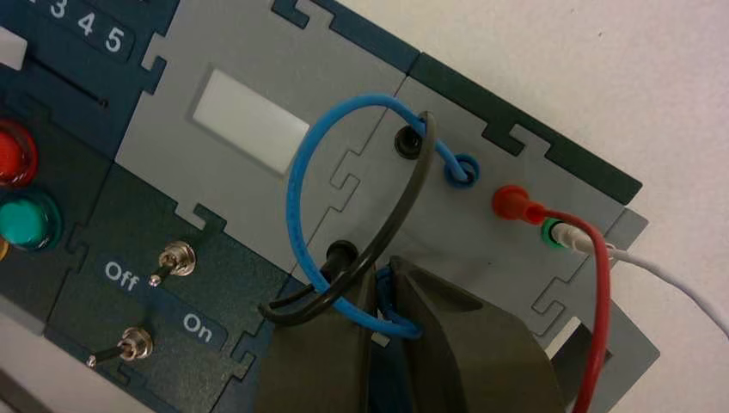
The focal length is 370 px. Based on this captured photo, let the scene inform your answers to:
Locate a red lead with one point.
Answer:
(602,285)

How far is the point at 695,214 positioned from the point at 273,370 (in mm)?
258

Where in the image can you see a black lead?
(404,207)

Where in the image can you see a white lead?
[662, 275]

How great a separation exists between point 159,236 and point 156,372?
0.073m

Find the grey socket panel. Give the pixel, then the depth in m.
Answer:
[508, 249], 0.149 m

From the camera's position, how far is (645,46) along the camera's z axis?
0.626 ft

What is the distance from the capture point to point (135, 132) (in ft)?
0.542

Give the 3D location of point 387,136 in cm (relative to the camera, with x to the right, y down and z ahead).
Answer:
(1.1, -2.9, 14.8)

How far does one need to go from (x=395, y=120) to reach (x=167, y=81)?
0.102 meters

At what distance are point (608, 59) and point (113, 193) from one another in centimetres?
25.9

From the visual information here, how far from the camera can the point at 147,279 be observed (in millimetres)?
178

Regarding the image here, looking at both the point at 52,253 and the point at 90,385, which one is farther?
the point at 90,385

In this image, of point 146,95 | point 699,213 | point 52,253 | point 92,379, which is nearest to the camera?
point 146,95

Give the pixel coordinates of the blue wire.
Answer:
(296,184)

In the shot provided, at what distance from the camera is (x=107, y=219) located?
0.176 metres

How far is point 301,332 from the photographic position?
0.076 metres

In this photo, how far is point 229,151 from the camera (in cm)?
16.0

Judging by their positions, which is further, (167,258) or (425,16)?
(425,16)

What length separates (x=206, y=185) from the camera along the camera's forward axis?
164 millimetres

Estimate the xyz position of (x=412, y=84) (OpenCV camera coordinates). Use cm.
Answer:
(2.1, -4.8, 14.3)

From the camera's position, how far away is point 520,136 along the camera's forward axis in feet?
0.462
